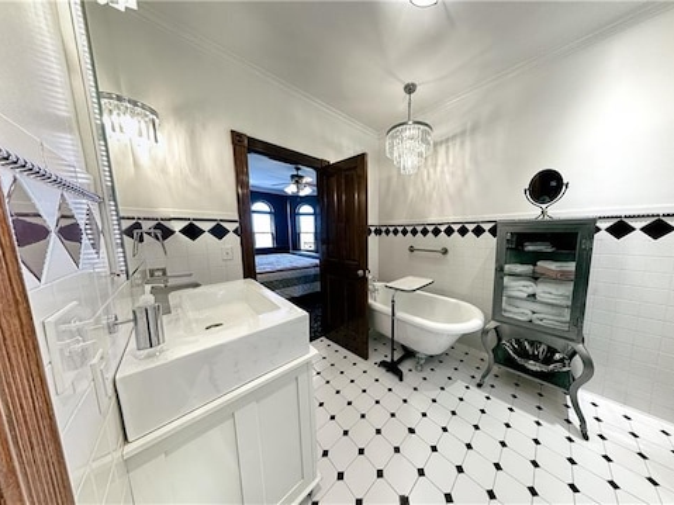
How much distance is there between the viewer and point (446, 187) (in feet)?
6.88

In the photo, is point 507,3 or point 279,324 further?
point 507,3

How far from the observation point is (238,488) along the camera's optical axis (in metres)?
0.97

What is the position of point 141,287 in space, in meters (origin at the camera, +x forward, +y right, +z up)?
(1.41, -0.89, -0.17)

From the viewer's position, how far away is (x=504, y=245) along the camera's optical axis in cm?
145

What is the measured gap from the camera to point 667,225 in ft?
3.44

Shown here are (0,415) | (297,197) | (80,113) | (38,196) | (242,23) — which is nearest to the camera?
(0,415)

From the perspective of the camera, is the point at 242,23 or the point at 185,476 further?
the point at 242,23

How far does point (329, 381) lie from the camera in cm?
195

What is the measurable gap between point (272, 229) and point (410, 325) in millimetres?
5728

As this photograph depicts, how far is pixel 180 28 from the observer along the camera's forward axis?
1.72 m

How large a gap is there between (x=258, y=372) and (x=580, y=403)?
2.09 m

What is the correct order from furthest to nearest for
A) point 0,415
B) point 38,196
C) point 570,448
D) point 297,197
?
point 297,197 → point 570,448 → point 38,196 → point 0,415

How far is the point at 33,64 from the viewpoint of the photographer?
0.55 meters

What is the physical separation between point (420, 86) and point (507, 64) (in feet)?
2.07

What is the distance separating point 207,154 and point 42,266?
161 cm

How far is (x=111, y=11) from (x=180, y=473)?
2.19 metres

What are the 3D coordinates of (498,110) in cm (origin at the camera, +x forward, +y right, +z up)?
(172, 131, 112)

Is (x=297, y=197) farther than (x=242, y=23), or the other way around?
(x=297, y=197)

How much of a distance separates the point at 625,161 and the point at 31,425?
7.71ft

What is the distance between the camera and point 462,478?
1114mm

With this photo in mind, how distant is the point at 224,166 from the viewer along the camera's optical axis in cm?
193

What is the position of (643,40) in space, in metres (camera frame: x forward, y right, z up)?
(1.08, 1.76, 1.21)
